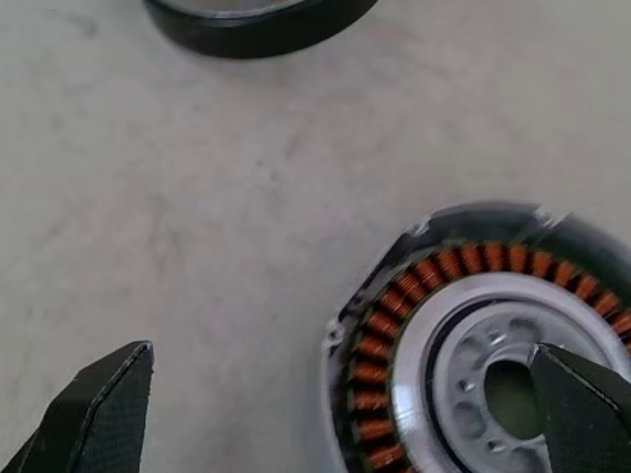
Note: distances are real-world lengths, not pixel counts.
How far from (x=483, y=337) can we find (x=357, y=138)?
74 mm

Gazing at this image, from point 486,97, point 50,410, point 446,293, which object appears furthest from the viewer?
point 486,97

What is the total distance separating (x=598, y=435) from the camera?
81mm

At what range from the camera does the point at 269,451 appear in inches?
5.34

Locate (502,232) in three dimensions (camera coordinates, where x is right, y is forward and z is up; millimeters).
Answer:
(47, 153, 1)

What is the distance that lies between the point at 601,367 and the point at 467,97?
4.56 inches

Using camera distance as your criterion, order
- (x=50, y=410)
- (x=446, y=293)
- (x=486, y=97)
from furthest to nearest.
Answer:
(x=486, y=97) → (x=446, y=293) → (x=50, y=410)

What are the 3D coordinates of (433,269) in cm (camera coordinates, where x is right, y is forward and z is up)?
(2.7, 14.0, -0.8)

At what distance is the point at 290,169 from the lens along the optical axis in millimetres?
176

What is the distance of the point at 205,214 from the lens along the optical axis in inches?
6.53

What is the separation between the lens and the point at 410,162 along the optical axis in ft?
0.579

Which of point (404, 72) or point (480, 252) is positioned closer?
point (480, 252)

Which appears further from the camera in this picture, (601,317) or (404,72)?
(404,72)

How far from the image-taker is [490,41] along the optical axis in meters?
0.200

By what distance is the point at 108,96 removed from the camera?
0.182 meters

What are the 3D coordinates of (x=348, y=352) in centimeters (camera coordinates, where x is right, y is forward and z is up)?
(0.7, 13.4, -2.6)

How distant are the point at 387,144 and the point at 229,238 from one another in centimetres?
5.5

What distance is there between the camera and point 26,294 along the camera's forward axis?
14.8 cm

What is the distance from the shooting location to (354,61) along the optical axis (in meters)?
0.193

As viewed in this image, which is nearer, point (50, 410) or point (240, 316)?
point (50, 410)

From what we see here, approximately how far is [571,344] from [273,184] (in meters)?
0.088

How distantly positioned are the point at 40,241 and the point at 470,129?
127mm
